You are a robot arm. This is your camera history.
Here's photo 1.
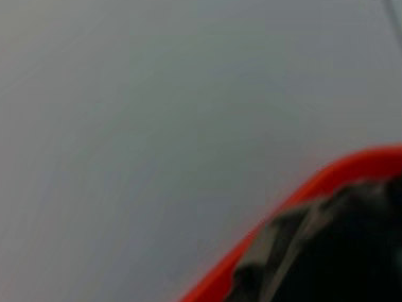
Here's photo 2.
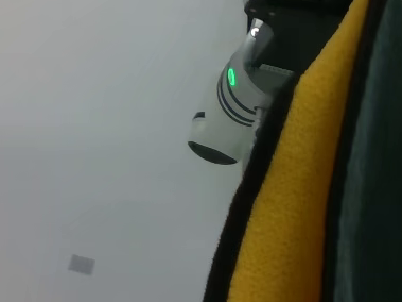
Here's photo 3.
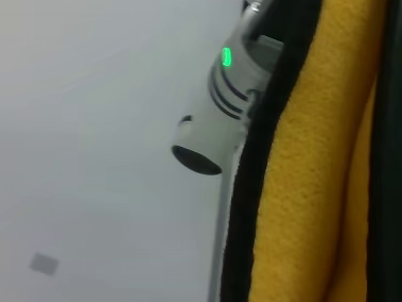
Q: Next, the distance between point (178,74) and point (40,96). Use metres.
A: 0.170 m.
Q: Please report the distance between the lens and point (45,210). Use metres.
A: 0.762 m.
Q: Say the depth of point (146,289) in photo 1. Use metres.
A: 0.343 m.
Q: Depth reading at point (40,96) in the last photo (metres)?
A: 0.778 m.
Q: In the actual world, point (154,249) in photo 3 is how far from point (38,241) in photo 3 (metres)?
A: 0.136 m.
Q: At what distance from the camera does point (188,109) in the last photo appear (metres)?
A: 0.808 m.
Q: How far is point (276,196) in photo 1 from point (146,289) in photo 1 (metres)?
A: 0.106 m.
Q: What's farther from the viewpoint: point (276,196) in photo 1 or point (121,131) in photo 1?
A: Point (276,196) in photo 1.
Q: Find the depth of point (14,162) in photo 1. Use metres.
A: 0.291 m.
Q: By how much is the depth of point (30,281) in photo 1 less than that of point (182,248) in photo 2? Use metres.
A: 0.518 m.
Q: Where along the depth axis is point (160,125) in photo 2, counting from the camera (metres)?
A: 0.828 m.
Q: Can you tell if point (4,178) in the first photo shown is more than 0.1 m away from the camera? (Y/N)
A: Y.
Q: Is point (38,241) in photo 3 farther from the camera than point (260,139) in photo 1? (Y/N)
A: Y.
